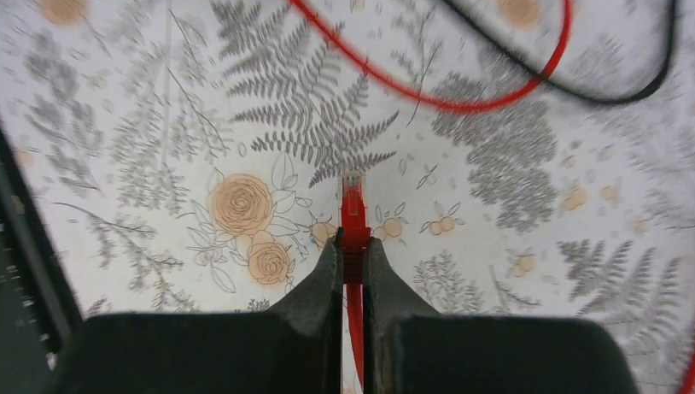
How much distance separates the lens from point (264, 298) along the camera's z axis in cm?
23.4

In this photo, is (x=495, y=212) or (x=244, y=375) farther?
(x=495, y=212)

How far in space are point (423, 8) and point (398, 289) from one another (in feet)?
0.761

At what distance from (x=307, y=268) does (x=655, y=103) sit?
277 mm

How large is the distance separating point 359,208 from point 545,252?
173 millimetres

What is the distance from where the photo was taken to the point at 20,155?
0.233 meters

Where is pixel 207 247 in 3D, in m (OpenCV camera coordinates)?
(-0.089, 0.032, 0.235)

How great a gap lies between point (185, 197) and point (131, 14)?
0.417 feet

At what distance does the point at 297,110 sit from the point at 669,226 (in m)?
0.275

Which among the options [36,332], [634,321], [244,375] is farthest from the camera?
[634,321]

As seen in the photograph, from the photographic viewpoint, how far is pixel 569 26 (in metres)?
0.265

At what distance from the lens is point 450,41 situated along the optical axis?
0.257 metres

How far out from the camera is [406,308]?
0.079 m

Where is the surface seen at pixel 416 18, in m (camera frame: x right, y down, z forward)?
(0.048, -0.125, 0.257)

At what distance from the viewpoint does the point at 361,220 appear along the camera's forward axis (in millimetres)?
139

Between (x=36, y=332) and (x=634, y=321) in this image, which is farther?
(x=634, y=321)

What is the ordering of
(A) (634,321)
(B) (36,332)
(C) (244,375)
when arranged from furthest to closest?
(A) (634,321) → (B) (36,332) → (C) (244,375)

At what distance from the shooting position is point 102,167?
0.772 feet

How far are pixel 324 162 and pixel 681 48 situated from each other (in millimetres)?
280

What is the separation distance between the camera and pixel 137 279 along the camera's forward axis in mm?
230

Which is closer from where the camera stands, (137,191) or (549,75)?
(137,191)

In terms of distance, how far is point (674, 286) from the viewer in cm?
25.1

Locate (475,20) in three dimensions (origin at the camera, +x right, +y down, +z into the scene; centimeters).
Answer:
(9.1, -12.5, 26.0)
